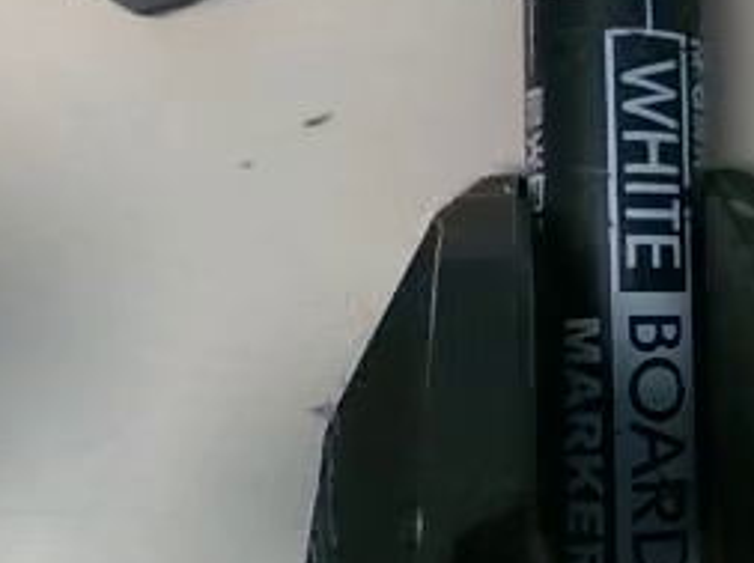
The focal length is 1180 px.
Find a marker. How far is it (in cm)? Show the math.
Pixel: (612, 52)
Edges: (526, 128), (701, 128)
Span in the image = 701 - 526 = 175 px
Real span ≈ 1.6 cm
Depth = focal length * real span / span in the image = 1180 * 1.6 / 175 = 10.8 cm
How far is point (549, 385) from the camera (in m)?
0.102
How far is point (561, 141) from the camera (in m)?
0.106
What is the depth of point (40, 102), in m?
0.126
